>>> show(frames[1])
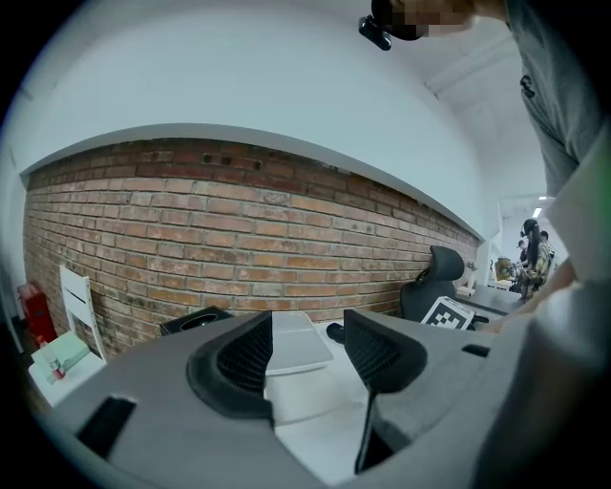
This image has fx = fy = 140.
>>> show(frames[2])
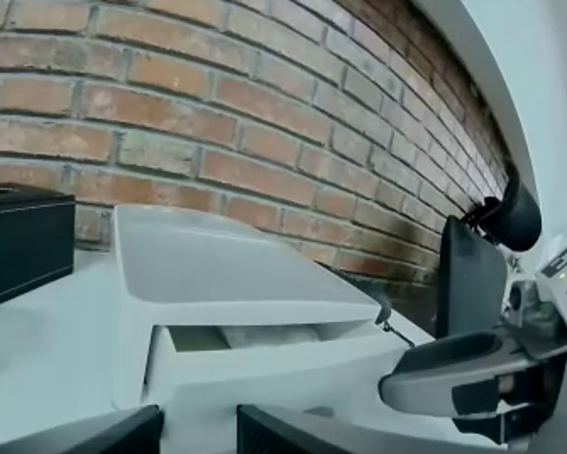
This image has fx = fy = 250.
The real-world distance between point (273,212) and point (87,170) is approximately 0.313 meters.
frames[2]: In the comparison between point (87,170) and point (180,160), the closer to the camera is point (87,170).
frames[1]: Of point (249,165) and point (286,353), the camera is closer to point (286,353).
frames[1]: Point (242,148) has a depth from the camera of 0.455 meters.
